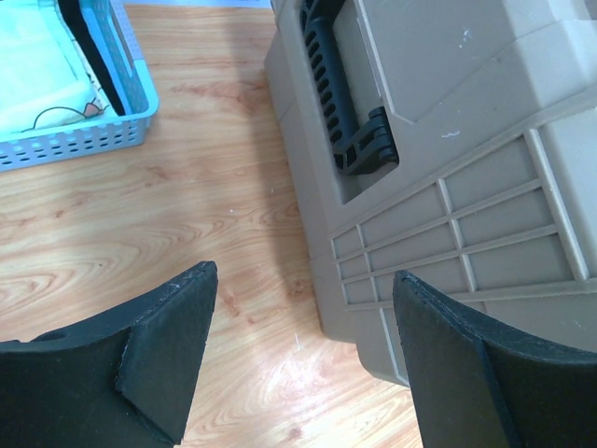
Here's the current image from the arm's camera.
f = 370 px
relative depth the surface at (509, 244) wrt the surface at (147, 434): 47 mm.
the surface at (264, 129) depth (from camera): 518 mm.
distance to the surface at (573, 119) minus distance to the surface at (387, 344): -118 mm.
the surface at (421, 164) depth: 176 mm.
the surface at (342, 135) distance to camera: 247 mm.
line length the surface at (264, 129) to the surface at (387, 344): 373 mm.
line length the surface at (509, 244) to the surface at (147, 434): 133 mm.
